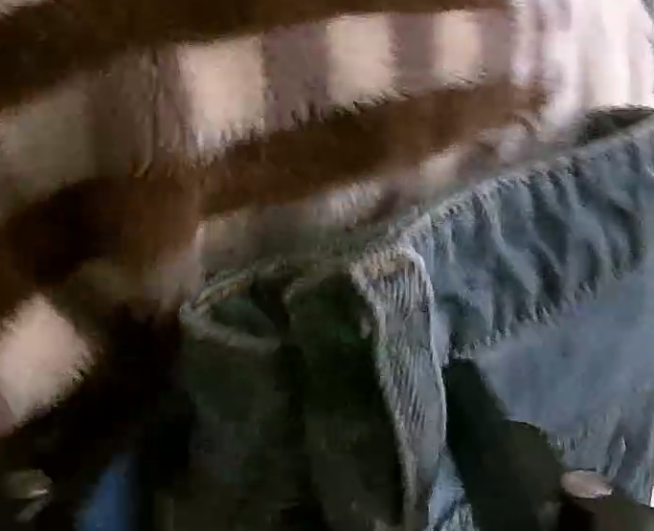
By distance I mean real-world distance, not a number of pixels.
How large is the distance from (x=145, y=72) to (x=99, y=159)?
1.7cm

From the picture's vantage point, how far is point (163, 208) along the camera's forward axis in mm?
102

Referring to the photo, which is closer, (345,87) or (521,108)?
(345,87)

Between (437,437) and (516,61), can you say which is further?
(516,61)

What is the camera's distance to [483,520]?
9.2 cm

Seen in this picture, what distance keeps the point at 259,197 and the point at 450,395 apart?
0.173ft

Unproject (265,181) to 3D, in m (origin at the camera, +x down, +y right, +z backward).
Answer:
(-0.017, -0.012, -0.118)

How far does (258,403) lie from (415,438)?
2.6 centimetres

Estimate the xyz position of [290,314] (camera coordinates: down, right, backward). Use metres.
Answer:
(0.008, -0.006, -0.093)

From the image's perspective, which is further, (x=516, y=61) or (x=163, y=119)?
(x=516, y=61)

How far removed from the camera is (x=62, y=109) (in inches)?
3.52

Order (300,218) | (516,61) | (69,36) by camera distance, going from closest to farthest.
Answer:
(69,36) < (300,218) < (516,61)

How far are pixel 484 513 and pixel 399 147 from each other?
8.7cm

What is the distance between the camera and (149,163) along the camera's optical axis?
0.328ft

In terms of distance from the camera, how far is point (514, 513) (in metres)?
0.081

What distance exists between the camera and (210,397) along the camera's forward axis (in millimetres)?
96

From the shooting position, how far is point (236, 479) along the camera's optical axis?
9.9 cm

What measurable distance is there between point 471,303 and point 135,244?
0.231ft

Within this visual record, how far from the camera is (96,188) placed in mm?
95

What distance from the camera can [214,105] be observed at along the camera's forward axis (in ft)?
0.353

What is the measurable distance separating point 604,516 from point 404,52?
115mm

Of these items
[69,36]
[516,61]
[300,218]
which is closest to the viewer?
[69,36]

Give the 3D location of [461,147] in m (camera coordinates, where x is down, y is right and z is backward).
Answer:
(-0.032, 0.037, -0.159)
